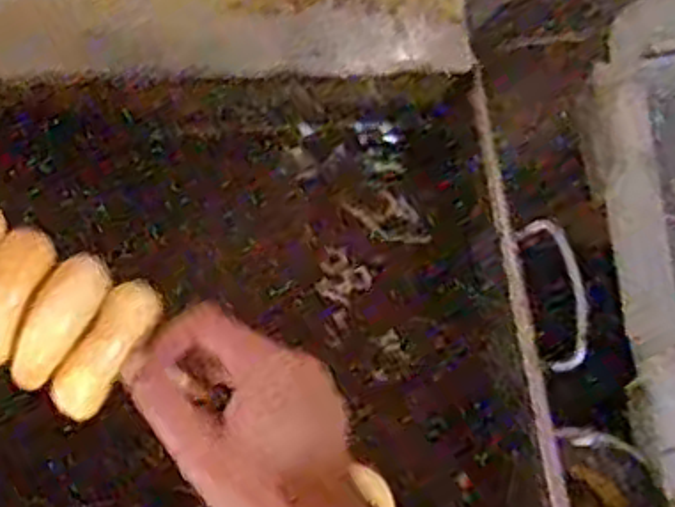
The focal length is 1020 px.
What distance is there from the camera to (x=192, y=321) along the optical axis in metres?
0.529

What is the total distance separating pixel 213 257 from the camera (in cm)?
96.1

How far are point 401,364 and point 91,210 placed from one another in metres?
0.322

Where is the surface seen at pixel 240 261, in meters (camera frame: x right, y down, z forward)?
(-0.093, 0.007, 0.960)

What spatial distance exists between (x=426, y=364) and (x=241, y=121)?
0.921 feet

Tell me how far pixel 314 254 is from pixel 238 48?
0.668ft

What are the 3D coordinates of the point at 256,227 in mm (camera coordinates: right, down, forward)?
(-77, -24, 954)

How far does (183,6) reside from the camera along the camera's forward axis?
928 mm

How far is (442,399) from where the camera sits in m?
0.878

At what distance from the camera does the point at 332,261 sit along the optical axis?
938 millimetres

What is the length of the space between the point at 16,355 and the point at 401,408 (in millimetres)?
455

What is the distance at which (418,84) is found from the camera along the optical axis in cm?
93.9

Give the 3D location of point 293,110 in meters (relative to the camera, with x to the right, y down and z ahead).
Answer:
(-0.042, -0.131, 0.947)

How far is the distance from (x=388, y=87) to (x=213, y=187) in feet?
0.600

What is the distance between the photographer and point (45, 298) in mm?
509

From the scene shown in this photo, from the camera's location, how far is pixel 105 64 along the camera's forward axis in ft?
3.065

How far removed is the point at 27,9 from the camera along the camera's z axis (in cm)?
89.9

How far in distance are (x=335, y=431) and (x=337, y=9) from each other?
514 millimetres
